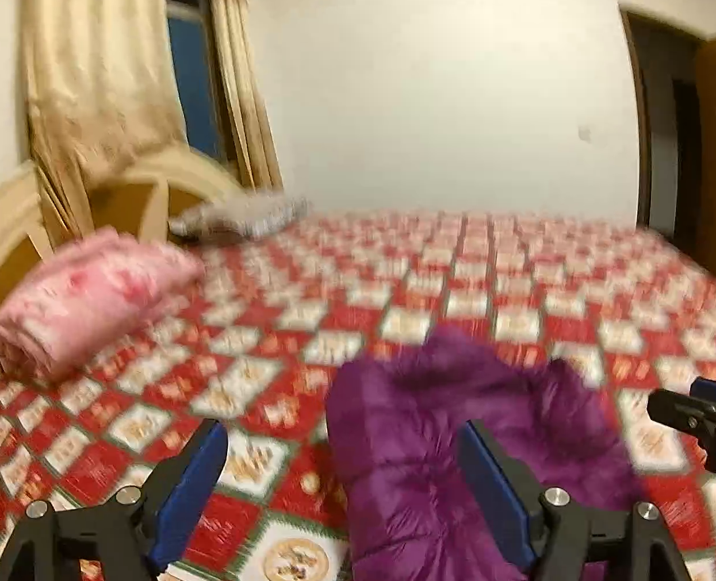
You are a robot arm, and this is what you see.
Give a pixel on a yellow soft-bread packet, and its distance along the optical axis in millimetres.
yellow soft-bread packet not found
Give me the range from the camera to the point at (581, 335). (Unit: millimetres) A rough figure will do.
493 mm
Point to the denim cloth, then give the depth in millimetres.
not in this picture
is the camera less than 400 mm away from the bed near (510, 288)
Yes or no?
no
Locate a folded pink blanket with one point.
(90, 300)
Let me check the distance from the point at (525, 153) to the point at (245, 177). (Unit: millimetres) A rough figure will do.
1714 mm
